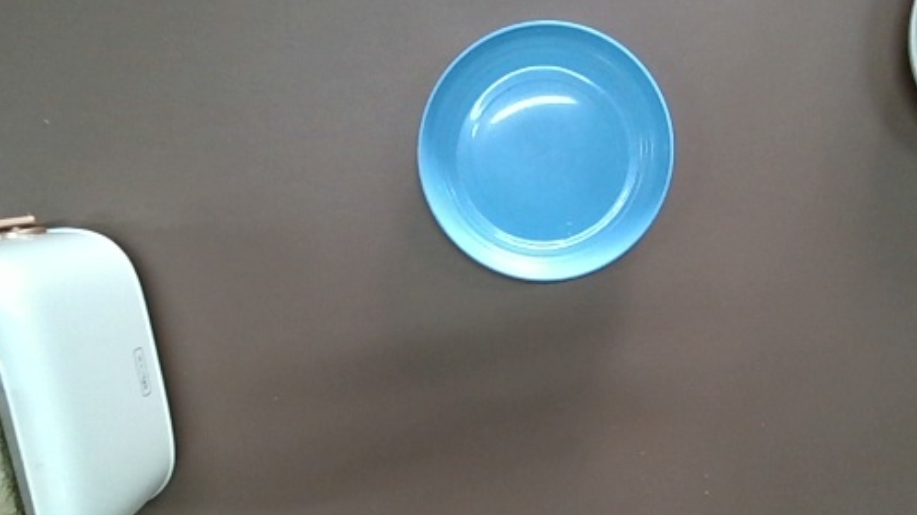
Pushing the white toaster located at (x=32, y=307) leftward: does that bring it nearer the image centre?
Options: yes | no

no

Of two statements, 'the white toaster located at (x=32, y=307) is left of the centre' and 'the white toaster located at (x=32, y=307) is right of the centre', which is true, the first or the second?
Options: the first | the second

the first

